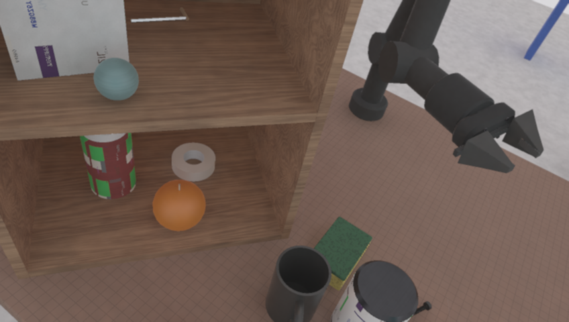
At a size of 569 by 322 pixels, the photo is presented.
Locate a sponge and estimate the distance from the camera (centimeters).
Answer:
(343, 249), 58.4 centimeters

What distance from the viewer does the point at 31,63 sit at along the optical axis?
1.311 feet

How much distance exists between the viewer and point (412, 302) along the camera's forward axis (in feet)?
1.50

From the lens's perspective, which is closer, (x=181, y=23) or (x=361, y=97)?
(x=181, y=23)

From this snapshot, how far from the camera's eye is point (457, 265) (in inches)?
25.23

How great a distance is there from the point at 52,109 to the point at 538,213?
771mm

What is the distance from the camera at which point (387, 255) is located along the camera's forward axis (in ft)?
2.07

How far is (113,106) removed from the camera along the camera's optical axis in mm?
404

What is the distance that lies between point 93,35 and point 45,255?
288mm

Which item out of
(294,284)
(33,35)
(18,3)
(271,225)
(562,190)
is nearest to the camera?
(18,3)

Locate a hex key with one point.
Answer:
(162, 18)

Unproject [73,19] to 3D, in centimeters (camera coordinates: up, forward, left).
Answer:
(13.0, 38.9, 19.4)

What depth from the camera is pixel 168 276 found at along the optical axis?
546mm

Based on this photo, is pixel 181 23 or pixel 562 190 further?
pixel 562 190

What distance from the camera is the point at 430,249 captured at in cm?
65.3

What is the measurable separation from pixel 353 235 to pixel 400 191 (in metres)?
0.17

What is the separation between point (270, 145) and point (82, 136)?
0.25 meters

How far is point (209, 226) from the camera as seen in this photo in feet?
1.96

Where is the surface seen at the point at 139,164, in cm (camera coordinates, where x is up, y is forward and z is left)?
(-0.6, 65.4, 22.3)

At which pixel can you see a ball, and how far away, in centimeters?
(116, 78), 38.4 centimeters
